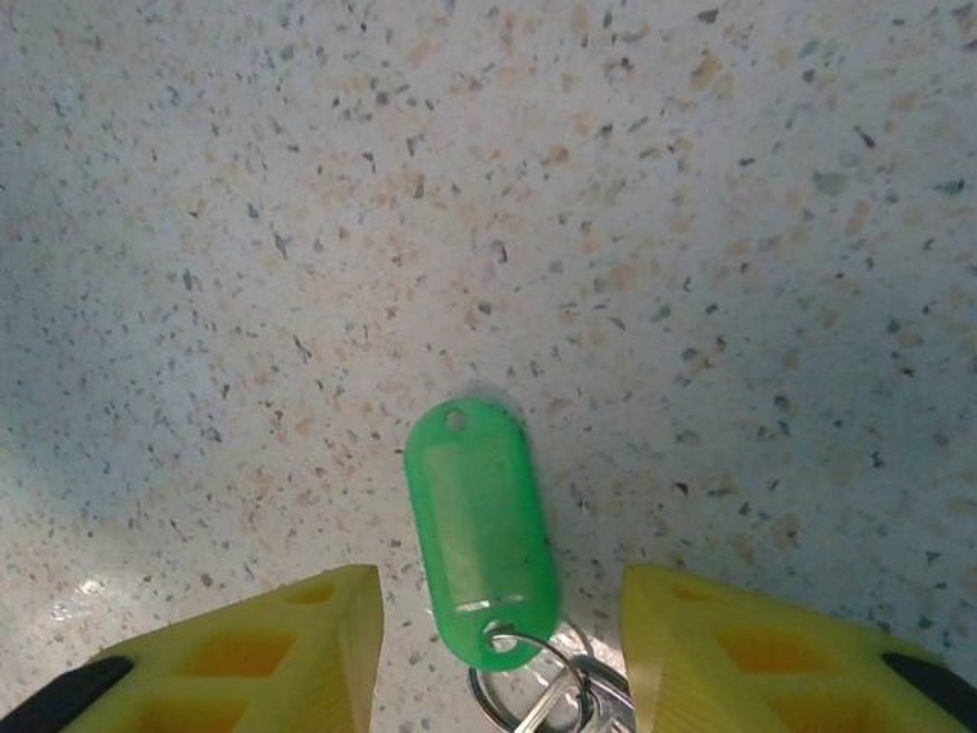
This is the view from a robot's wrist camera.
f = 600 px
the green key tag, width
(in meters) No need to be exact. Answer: 0.02m
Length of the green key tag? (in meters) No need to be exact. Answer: 0.05m
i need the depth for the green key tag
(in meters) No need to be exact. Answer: 0.10m
